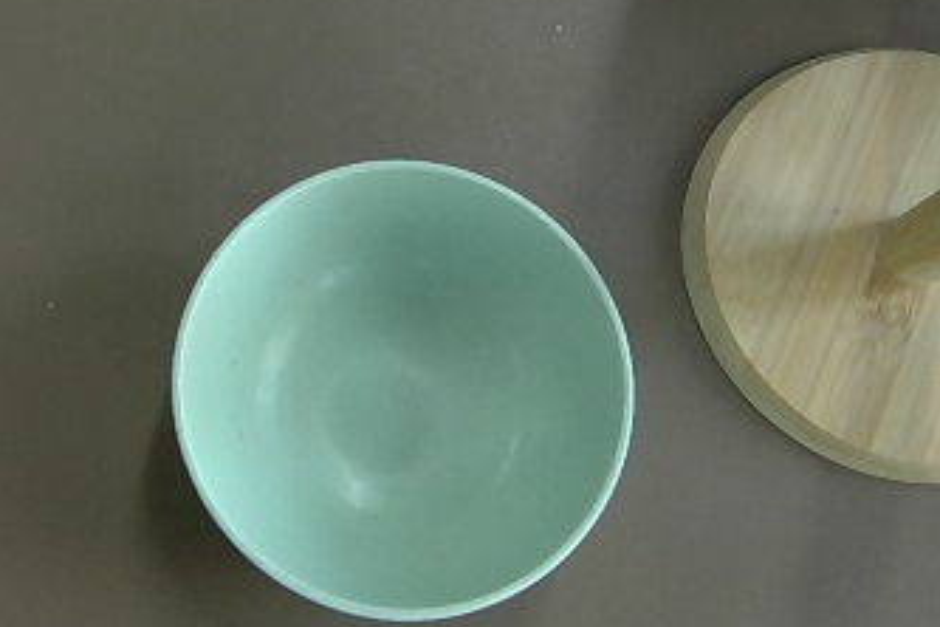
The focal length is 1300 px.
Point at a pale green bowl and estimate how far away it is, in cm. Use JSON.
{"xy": [402, 365], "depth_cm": 42.6}
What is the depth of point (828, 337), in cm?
43.0
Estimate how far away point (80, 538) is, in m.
0.423
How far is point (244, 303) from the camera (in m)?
0.404
